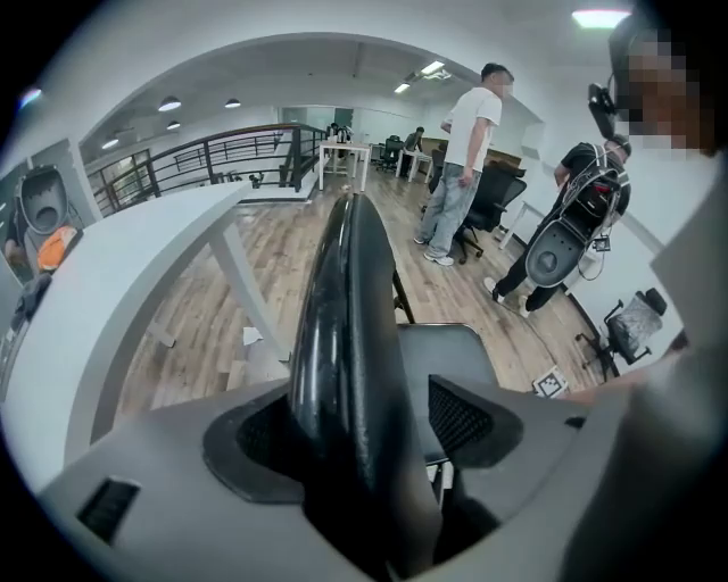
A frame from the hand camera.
- Need depth of the surface at (484, 296) from the camera.
- 4.5 ft.
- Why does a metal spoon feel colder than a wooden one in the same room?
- Metal conducts heat away from your hand faster than wood does.
- Checking: how far is the office chair at (495, 205) from my camera right now?
- 4.1 ft.
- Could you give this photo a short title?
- Fisheye view of a bright office
- Estimate the real-world distance between the surface at (490, 312) and the office chair at (495, 205).
- 3.2 ft.
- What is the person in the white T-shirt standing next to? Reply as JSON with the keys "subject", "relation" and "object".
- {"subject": "person in white T-shirt", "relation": "next to", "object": "black office chair"}
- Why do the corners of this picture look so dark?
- The wide fisheye-style lens gives a rounded view that leaves the corners black.
